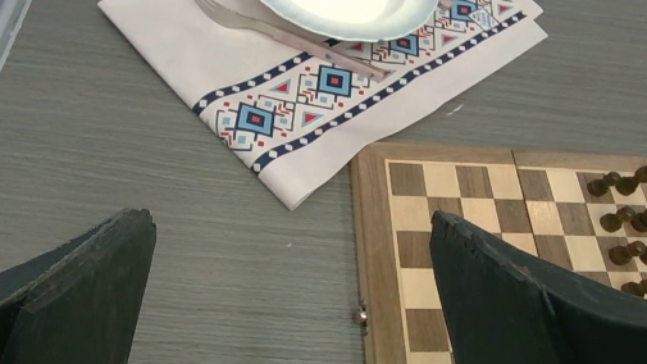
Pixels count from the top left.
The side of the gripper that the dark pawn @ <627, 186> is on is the right.
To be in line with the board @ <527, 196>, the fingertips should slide 19.7 cm to the right.
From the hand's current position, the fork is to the left.
